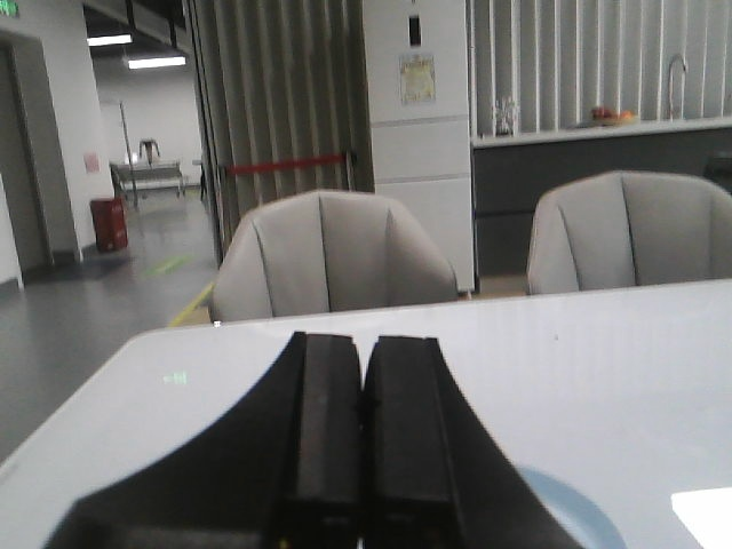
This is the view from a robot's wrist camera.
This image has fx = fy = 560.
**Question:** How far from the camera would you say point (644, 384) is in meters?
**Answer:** 0.599 m.

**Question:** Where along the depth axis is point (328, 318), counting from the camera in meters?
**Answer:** 0.901 m.

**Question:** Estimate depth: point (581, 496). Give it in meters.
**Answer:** 0.411 m.

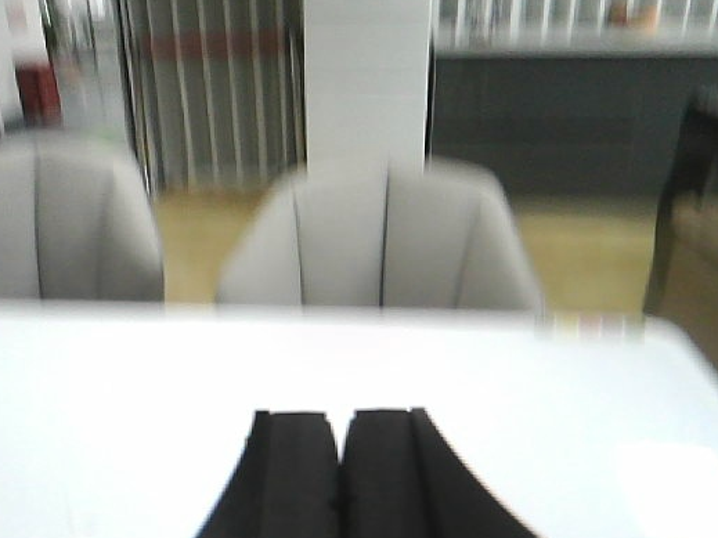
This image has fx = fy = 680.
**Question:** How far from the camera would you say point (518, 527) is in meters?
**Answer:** 0.083 m.

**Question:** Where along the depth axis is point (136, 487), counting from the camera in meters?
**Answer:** 0.619 m.

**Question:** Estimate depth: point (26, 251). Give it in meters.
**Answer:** 1.206 m.

